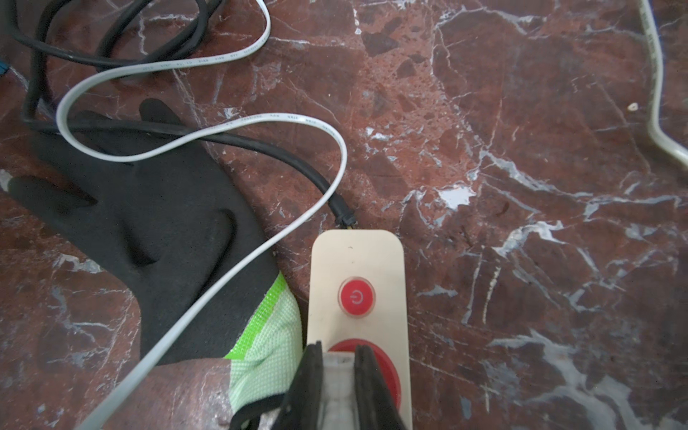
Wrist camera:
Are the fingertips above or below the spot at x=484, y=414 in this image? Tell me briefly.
The fingertips appear above the spot at x=484, y=414 in the image.
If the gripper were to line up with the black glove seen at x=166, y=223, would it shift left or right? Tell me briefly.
To grasp the black glove seen at x=166, y=223, the jaws have to slide left.
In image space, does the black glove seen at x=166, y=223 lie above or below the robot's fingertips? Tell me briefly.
The black glove seen at x=166, y=223 appears above the robot's fingertips in the photo.
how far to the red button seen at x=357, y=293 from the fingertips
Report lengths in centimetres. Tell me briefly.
From the end effector fingertips to the red button seen at x=357, y=293 it is 2.6 centimetres.
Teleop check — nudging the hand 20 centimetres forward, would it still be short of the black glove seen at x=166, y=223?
No
